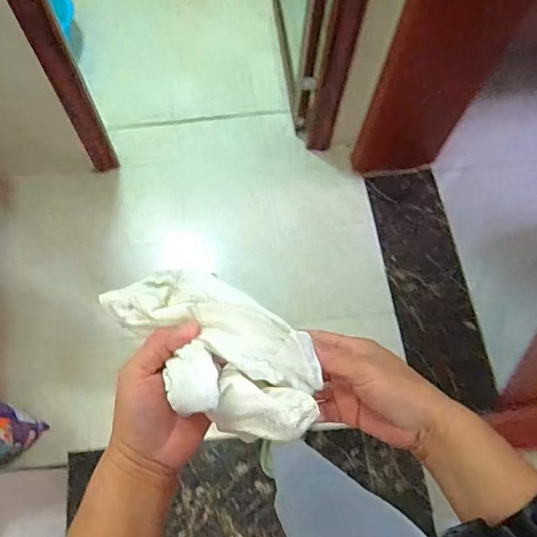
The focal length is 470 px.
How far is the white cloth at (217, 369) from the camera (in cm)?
33.1
